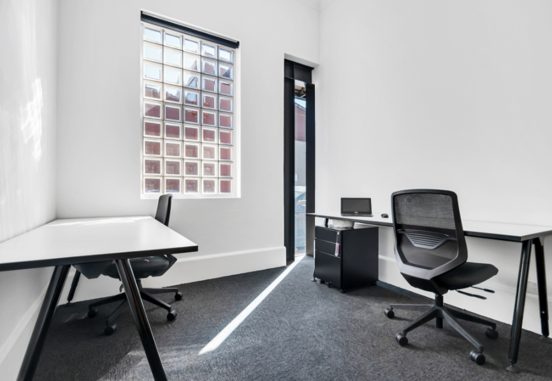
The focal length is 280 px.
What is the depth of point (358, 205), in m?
2.844
